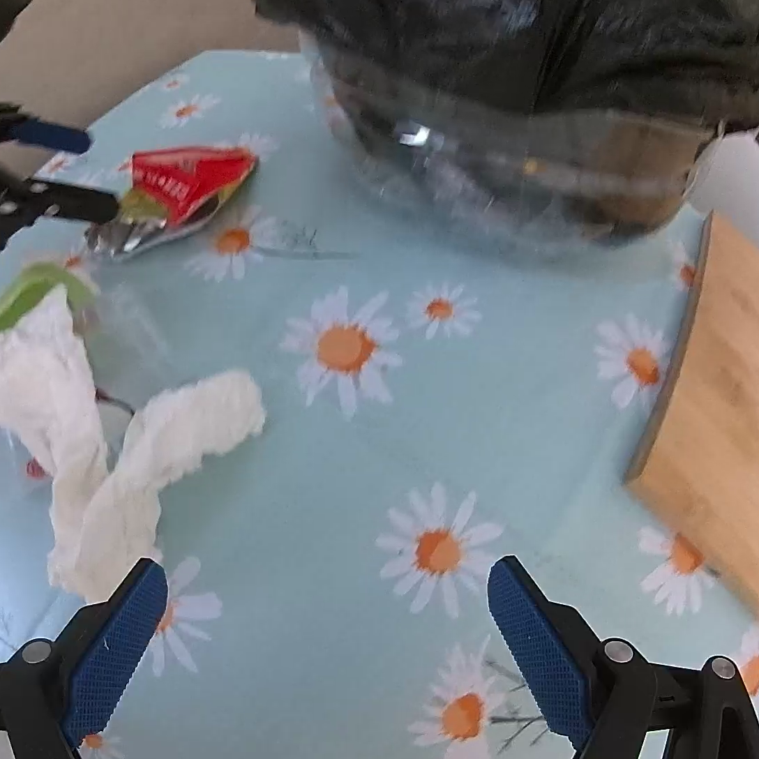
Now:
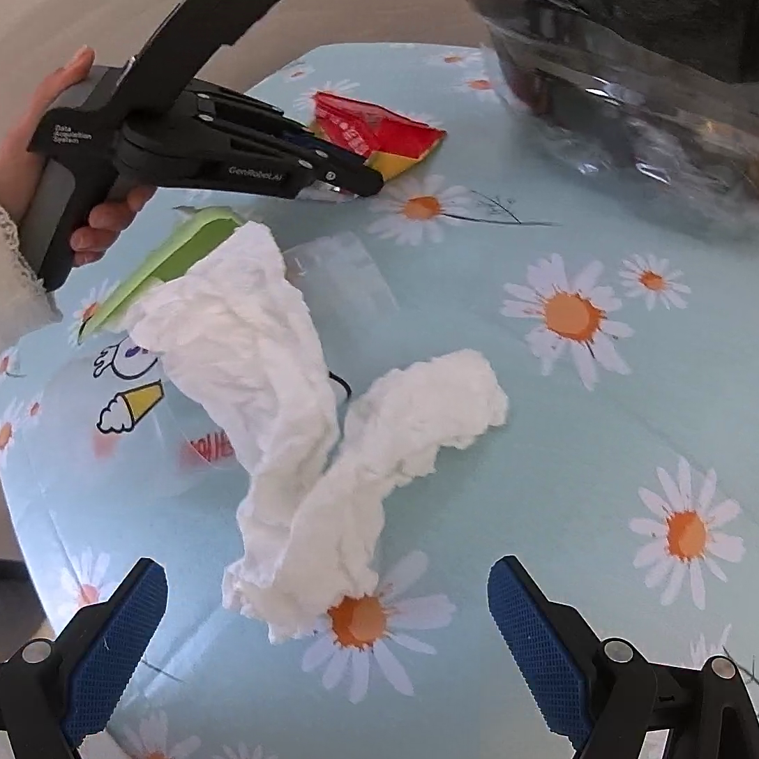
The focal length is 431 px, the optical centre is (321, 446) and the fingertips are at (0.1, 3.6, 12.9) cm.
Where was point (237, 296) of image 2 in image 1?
[36, 347]
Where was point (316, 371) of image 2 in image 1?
[88, 402]
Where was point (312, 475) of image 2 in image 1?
[96, 482]
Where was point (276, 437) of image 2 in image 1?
[62, 454]
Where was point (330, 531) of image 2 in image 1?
[115, 522]
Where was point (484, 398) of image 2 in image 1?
[244, 413]
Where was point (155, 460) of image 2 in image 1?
[9, 470]
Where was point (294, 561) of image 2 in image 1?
[89, 548]
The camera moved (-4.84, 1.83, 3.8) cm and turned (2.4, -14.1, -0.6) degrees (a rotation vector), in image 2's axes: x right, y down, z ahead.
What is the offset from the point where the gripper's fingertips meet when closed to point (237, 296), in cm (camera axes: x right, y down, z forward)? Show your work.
Same point in image 1: (36, 347)
Lens distortion: too large to triangulate
Depth by eye: about 12.7 cm
Right of the camera: about -2.6 cm
Down from the camera: about -4.7 cm
Offset = (right, down, depth) - fingertips = (-2.6, -4.7, 12.7) - (0.1, 3.6, 12.9) = (-2.7, -8.3, -0.2) cm
Would closing now pinch that exact spot? no
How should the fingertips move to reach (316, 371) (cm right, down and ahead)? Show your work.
Same point in image 1: (88, 402)
Lens distortion: too large to triangulate
Depth by eye: about 12.3 cm
Right of the camera = (x - centre x) * depth / focal length = (316 - 321) * 12.3 / 431 = -0.1 cm
Down from the camera = (y - centre y) * depth / focal length = (371 - 446) * 12.3 / 431 = -2.1 cm
Offset = (right, down, depth) - fingertips = (-0.1, -2.1, 12.3) - (0.1, 3.6, 12.9) = (-0.2, -5.7, -0.6) cm
Would closing now pinch that exact spot? no
